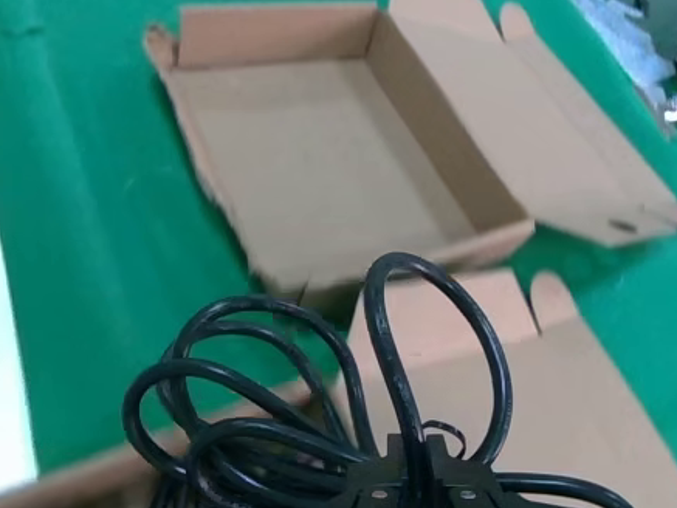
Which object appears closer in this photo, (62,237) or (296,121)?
(62,237)

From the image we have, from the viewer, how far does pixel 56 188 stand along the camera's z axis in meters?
0.397

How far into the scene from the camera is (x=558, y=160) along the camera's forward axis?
1.718ft

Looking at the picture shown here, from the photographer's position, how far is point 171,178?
1.391ft

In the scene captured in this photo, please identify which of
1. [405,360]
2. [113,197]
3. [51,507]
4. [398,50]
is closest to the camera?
[51,507]

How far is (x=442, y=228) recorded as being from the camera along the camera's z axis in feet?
1.519

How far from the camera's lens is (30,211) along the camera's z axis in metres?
0.385

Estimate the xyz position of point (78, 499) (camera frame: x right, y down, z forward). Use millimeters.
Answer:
(-116, 110, 281)

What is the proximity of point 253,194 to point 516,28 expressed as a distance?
382 mm

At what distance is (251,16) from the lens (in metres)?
0.470

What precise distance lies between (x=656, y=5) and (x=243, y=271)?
8.994 feet

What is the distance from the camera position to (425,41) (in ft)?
1.699

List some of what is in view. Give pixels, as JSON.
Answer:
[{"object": "cord", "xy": [395, 374]}]

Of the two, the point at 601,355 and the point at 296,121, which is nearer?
the point at 601,355

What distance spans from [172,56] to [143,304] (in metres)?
0.209

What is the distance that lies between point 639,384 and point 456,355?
0.521 ft

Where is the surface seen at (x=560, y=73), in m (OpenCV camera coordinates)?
(0.233, -0.190, 0.618)

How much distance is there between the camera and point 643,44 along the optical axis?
2.218 meters
